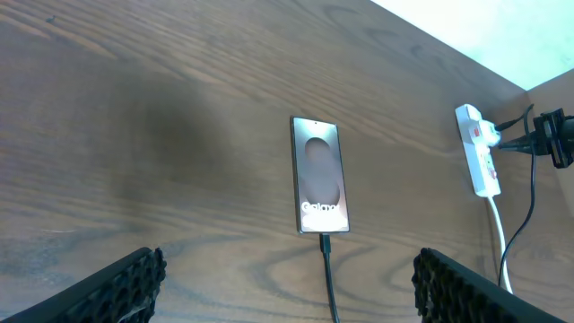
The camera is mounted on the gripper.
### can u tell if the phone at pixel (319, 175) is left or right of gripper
Easy: right.

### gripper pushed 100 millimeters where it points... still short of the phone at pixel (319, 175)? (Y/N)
Y

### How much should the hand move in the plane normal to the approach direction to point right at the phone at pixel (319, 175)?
Move the gripper 42 millimeters to the right and 120 millimeters down.

